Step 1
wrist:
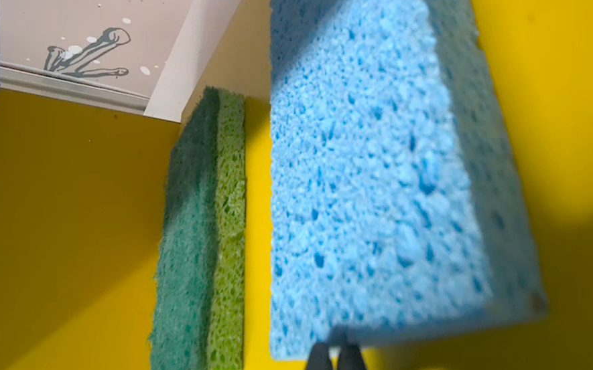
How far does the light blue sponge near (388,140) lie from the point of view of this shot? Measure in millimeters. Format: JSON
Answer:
{"answer_mm": 90}
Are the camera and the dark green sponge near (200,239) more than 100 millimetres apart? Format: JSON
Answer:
{"answer": true}
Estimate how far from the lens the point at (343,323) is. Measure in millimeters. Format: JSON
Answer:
{"answer_mm": 98}
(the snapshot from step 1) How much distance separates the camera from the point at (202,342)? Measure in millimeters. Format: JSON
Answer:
{"answer_mm": 171}
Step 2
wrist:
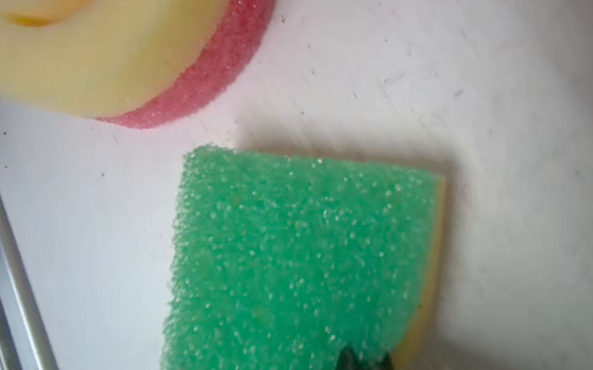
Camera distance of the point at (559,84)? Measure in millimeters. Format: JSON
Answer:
{"answer_mm": 86}
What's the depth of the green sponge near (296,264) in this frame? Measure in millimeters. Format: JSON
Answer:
{"answer_mm": 102}
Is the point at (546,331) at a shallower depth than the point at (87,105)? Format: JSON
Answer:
{"answer": true}
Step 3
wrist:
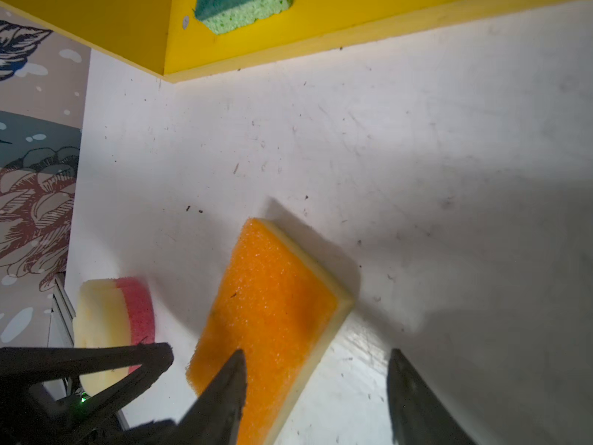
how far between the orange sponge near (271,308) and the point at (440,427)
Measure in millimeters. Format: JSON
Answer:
{"answer_mm": 85}
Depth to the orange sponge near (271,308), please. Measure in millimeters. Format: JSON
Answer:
{"answer_mm": 128}
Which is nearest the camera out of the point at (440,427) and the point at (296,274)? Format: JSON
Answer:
{"answer": "point at (440,427)"}
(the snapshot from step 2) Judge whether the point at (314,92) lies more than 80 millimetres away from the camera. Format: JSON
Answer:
{"answer": true}
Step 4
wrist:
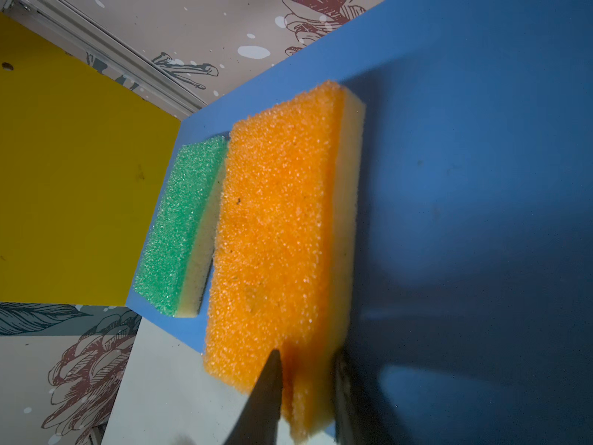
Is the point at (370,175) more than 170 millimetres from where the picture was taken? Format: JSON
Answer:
{"answer": false}
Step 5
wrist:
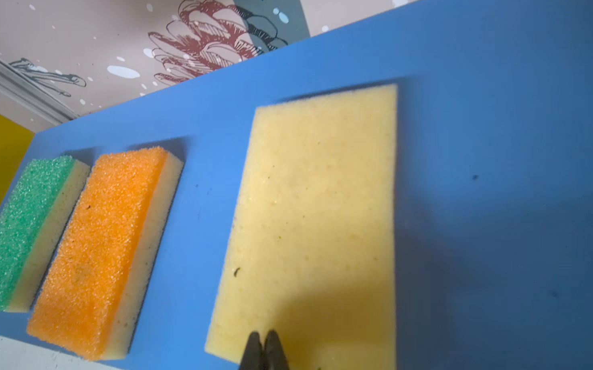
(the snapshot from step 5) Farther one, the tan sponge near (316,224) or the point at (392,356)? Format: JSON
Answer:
{"answer": "tan sponge near (316,224)"}
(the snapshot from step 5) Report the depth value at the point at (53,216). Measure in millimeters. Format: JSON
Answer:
{"answer_mm": 193}
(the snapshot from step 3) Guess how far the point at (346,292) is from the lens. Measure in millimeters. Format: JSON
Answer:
{"answer_mm": 121}
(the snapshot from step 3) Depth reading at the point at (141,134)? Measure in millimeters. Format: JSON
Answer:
{"answer_mm": 292}
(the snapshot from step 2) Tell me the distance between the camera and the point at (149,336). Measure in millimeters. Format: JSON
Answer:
{"answer_mm": 140}
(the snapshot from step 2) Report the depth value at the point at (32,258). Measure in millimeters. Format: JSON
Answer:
{"answer_mm": 165}
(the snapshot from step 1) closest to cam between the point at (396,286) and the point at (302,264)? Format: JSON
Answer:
{"answer": "point at (396,286)"}
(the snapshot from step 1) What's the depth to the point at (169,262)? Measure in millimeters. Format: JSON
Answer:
{"answer_mm": 221}
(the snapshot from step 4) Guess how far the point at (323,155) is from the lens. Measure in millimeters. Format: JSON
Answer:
{"answer_mm": 99}
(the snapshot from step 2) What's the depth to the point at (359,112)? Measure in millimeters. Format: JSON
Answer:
{"answer_mm": 109}
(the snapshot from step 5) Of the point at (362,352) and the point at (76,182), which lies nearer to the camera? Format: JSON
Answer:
{"answer": "point at (362,352)"}
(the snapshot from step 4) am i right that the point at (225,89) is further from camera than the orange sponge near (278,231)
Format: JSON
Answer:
{"answer": true}
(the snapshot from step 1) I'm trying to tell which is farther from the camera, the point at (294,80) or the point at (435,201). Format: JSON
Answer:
{"answer": "point at (294,80)"}
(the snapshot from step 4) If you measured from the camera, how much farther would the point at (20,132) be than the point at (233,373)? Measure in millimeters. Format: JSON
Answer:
{"answer_mm": 104}
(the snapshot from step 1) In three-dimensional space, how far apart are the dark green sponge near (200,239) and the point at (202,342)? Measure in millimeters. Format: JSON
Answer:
{"answer_mm": 35}
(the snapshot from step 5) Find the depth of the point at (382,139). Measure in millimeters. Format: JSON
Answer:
{"answer_mm": 125}
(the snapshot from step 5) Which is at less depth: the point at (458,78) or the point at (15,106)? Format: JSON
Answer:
{"answer": "point at (458,78)"}
